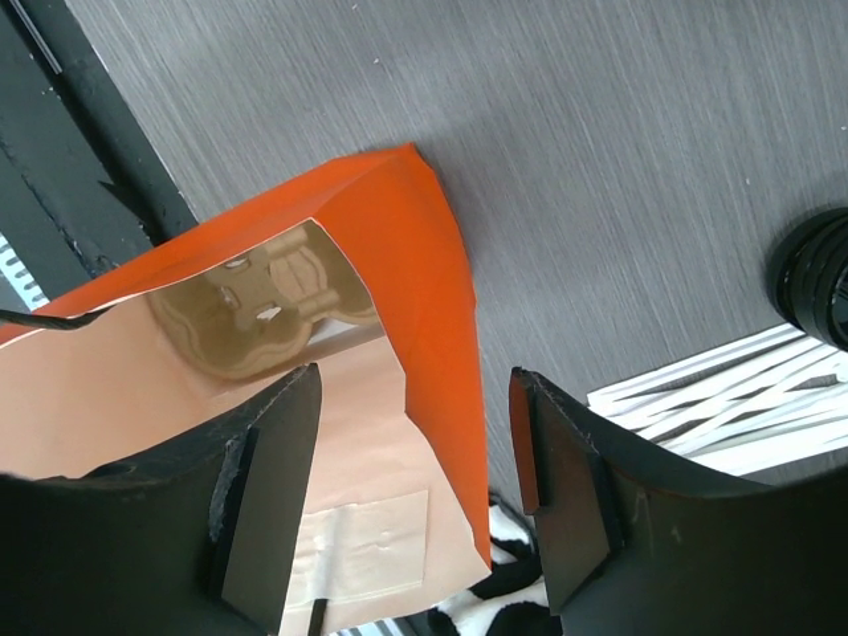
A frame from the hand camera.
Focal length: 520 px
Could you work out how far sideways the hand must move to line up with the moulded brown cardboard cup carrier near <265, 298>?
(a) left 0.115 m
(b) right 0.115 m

(a) left 0.115 m

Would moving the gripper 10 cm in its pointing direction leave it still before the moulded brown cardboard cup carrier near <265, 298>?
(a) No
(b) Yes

(b) Yes

